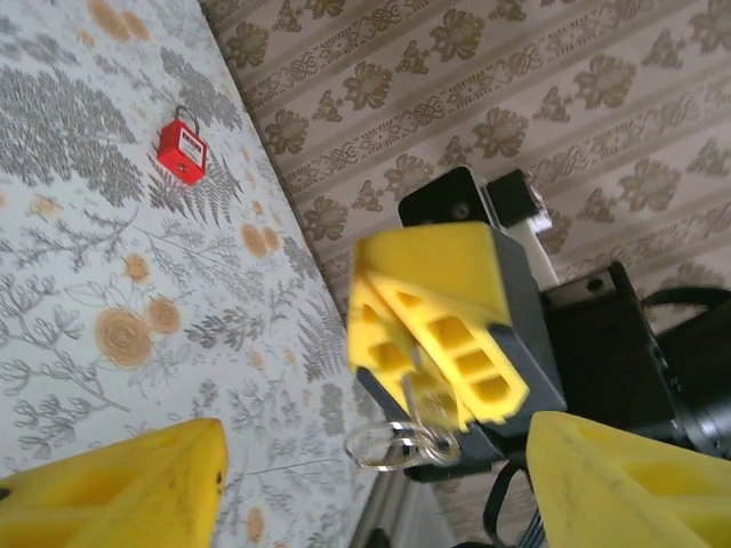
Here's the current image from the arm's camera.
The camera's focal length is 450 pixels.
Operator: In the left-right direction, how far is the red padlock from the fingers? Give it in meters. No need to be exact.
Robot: Left by 0.17 m.
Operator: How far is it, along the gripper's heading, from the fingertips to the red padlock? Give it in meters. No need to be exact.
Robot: Around 0.32 m.
